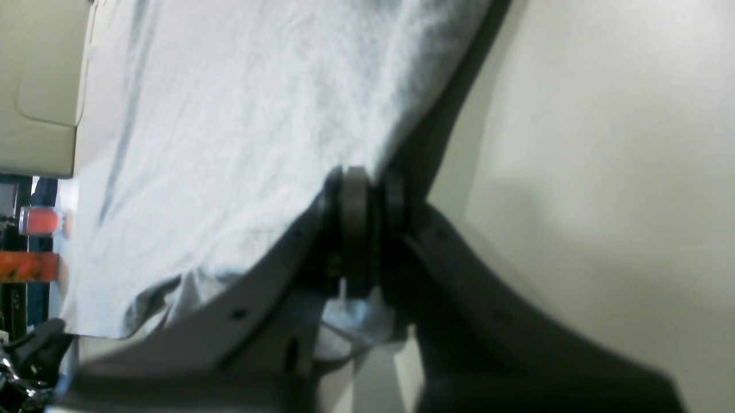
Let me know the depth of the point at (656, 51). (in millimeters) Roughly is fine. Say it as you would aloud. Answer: eighty-eight millimetres
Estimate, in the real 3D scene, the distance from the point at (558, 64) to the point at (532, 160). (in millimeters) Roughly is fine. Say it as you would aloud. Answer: thirty-two millimetres
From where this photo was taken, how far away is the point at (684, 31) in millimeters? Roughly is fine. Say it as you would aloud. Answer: eighty-four millimetres
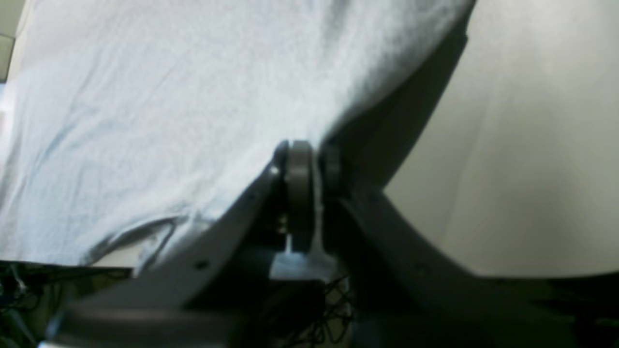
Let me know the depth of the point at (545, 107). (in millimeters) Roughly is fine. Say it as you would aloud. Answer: one hundred twenty-one millimetres
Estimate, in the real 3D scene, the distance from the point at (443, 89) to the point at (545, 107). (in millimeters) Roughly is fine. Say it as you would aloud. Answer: forty-five millimetres
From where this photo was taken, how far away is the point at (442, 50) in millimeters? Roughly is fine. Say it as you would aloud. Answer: one hundred thirty-three millimetres
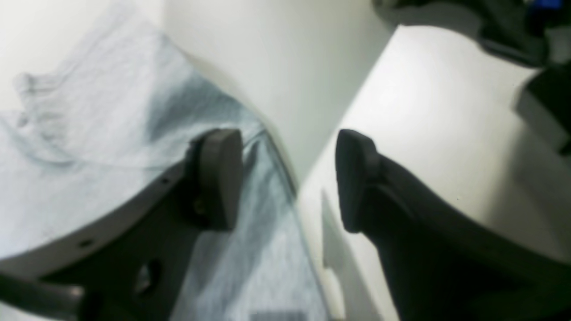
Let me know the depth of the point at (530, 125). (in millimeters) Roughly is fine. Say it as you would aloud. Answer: one hundred forty millimetres
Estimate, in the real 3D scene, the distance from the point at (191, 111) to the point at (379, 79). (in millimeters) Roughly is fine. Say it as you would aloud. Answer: one hundred forty-one millimetres
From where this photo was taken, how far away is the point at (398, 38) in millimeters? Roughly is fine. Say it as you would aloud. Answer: one hundred sixty-five millimetres
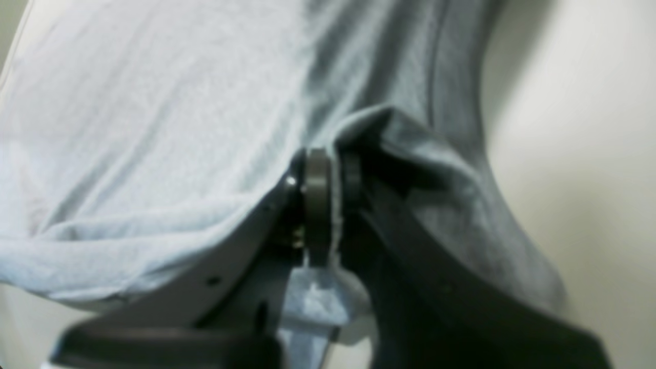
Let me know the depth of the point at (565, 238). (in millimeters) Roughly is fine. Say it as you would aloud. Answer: one hundred one millimetres
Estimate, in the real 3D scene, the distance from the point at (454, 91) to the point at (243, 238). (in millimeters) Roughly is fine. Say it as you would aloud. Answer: one hundred three millimetres
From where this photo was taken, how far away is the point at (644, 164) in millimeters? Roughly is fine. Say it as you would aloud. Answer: ninety-five millimetres
